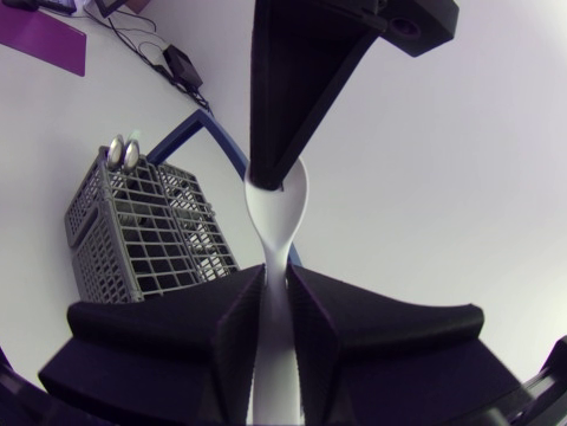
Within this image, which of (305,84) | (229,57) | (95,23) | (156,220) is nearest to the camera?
(305,84)

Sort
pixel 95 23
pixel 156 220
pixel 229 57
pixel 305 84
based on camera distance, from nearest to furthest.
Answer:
pixel 305 84 → pixel 156 220 → pixel 95 23 → pixel 229 57

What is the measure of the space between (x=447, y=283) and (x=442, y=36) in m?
0.68

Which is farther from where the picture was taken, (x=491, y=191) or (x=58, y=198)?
(x=491, y=191)

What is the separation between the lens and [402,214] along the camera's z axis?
0.67 meters

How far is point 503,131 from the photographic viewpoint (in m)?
0.55

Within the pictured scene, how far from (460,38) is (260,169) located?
934 millimetres

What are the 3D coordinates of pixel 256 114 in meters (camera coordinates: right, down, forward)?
(-0.010, -0.039, 0.101)

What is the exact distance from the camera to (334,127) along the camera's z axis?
76.1 centimetres

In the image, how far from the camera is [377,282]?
2.252 ft

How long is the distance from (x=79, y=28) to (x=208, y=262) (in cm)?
76.2

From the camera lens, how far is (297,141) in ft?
0.34

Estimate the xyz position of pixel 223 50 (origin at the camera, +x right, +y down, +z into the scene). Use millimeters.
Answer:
(-255, -694, 981)

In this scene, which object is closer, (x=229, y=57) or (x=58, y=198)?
(x=58, y=198)

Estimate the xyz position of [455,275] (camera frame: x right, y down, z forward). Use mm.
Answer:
(458, 171, 599)

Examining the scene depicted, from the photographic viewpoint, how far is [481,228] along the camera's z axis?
57.7 cm

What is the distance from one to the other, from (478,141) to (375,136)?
313 millimetres

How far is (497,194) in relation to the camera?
55.9cm

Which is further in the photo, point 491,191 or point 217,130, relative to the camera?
point 491,191

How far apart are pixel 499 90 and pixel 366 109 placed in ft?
1.46

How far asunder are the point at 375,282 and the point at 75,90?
841 millimetres

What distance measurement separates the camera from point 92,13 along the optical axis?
54.3 centimetres

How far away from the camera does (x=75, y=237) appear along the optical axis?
0.755 ft
